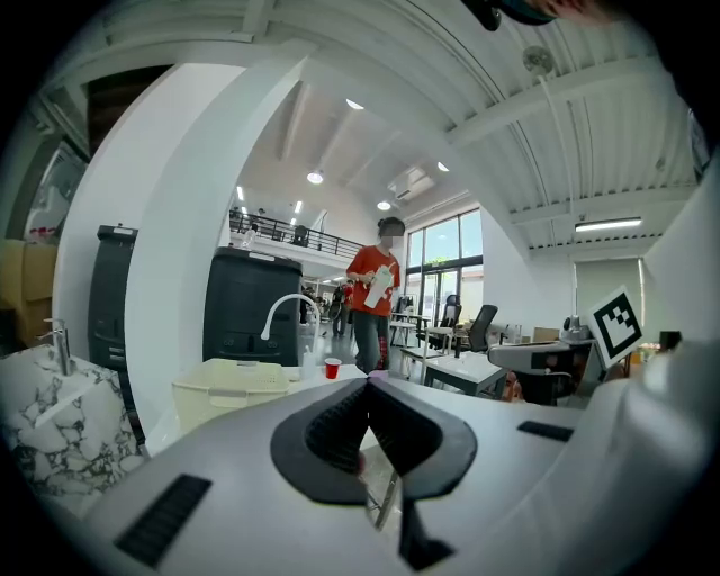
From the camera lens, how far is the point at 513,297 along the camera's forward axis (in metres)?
3.28

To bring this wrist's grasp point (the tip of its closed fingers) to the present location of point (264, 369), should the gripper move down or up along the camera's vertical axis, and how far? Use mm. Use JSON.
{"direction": "down", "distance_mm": 241}

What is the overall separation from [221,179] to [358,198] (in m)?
6.85

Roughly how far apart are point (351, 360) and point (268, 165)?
21.460ft

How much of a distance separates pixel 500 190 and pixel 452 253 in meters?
3.70

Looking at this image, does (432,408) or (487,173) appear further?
(487,173)

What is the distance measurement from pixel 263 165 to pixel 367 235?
4.73 metres

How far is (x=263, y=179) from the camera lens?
4762 millimetres

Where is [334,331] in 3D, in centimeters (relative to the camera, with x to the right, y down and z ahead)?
(-69.4, 101.2, 412.6)

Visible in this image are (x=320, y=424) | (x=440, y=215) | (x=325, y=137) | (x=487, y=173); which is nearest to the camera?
(x=320, y=424)

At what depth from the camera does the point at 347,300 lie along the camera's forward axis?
4.11 m

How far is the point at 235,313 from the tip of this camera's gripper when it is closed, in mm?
916

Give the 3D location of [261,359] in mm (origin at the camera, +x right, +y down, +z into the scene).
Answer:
(-546, 372, 803)

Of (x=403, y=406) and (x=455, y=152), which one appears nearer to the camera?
(x=403, y=406)

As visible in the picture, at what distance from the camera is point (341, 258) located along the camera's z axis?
261.35 inches

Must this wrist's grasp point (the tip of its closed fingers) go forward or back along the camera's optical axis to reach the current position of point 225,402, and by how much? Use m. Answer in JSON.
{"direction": "forward", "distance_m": 0.136}

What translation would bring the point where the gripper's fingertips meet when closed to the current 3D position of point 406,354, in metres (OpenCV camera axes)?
(0.432, 0.591, 1.502)

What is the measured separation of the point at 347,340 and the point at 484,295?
374.6 centimetres

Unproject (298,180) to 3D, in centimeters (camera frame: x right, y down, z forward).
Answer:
(-228.0, -394.0, 523.5)

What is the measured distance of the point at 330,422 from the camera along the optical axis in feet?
0.22

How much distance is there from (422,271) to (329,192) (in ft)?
15.12

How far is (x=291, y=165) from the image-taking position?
4.91 metres

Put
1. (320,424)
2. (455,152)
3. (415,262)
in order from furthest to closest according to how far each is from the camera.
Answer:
(415,262) > (455,152) > (320,424)

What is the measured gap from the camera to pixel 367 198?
21.087ft

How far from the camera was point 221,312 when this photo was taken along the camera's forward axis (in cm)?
70.9

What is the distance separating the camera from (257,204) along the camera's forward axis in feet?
16.73

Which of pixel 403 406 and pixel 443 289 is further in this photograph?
pixel 443 289
